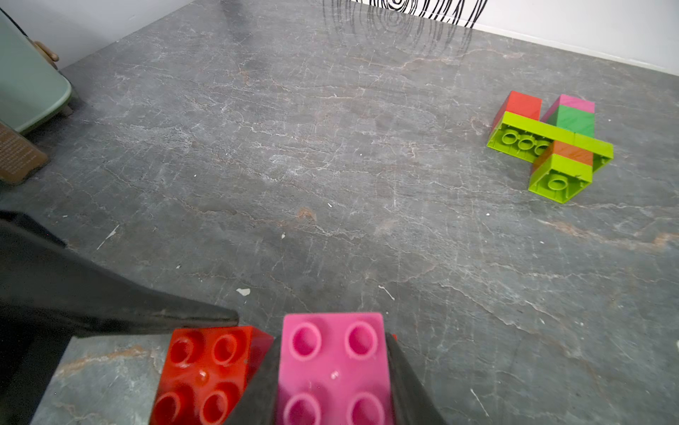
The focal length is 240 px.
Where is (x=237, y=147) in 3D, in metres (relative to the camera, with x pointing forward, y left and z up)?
(0.278, 0.111, 0.070)

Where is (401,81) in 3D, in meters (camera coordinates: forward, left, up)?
(0.335, -0.098, 0.171)

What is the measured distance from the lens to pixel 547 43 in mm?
372

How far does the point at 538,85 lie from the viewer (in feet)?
1.058

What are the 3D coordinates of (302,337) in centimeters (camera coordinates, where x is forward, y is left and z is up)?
(7.1, 0.9, -3.5)

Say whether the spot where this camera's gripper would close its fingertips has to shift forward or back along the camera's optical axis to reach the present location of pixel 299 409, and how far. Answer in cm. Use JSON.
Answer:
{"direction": "back", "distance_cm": 3.4}

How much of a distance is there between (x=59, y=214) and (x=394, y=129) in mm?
364

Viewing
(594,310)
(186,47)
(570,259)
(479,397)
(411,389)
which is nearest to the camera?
(411,389)

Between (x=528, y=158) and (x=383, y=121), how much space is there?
0.161m

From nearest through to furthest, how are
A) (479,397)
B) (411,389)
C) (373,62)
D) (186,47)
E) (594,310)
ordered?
(411,389)
(479,397)
(594,310)
(373,62)
(186,47)

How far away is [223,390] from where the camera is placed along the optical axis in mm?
81

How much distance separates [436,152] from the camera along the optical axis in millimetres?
266

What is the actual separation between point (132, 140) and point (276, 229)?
0.729 ft

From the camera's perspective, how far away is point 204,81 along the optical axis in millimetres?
346

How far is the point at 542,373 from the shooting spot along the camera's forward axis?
16.2 centimetres

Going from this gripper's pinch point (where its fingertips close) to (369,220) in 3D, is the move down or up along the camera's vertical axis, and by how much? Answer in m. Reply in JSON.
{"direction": "up", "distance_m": 0.043}

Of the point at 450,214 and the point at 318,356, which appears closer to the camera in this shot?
the point at 318,356

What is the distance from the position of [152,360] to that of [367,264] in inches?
6.84

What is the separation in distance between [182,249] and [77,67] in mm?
400

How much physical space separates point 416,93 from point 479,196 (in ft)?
0.529

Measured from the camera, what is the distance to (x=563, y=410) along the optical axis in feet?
0.500

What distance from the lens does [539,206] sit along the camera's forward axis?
228 millimetres

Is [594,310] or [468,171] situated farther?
[468,171]

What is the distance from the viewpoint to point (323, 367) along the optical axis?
0.067 metres

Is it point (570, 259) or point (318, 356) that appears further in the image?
point (570, 259)

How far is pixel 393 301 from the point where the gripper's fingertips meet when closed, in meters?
0.106

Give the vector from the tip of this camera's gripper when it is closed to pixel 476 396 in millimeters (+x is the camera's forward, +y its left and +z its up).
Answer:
(62, -95, -63)
